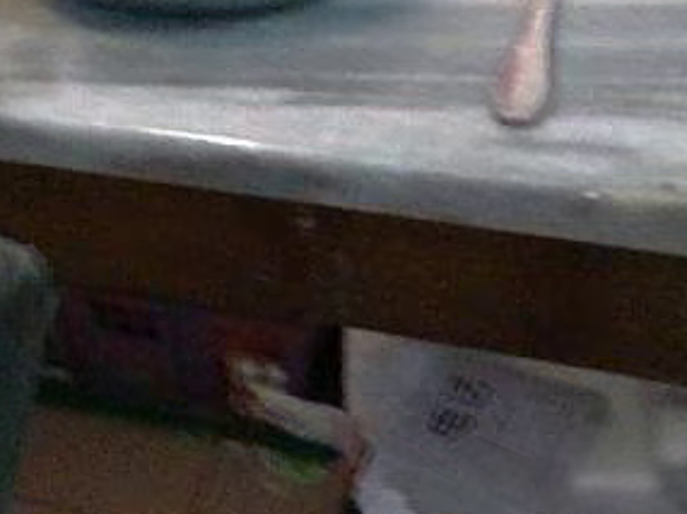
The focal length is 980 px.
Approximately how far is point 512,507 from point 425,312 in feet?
1.531

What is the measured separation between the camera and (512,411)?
77.4cm

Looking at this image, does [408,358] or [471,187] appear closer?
[471,187]

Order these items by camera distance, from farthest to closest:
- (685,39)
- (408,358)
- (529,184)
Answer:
(408,358) > (685,39) > (529,184)

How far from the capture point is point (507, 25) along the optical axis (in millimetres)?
303

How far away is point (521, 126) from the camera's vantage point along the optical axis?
10.18 inches

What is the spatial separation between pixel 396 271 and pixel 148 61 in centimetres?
9.9

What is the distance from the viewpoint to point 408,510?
0.712 m

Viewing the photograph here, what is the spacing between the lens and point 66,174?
27.7 cm

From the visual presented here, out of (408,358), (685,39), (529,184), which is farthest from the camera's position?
(408,358)

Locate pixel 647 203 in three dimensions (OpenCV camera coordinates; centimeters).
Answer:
(7.2, -1.3, 23.3)

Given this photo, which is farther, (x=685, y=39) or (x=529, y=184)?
(x=685, y=39)

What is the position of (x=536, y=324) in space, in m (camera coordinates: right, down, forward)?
(0.054, 0.019, 0.275)

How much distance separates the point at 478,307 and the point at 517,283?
0.015m

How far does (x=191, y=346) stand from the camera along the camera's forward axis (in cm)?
102.8

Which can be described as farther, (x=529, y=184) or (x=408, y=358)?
(x=408, y=358)

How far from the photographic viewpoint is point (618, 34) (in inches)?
11.67

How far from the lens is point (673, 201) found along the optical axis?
233 mm

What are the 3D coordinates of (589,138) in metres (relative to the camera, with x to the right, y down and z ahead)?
(0.063, -0.031, 0.254)

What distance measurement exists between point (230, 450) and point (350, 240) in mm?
862

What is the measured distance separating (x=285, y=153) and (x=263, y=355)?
77.4 centimetres

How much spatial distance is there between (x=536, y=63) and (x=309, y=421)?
0.801 meters

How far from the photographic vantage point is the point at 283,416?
105.4cm
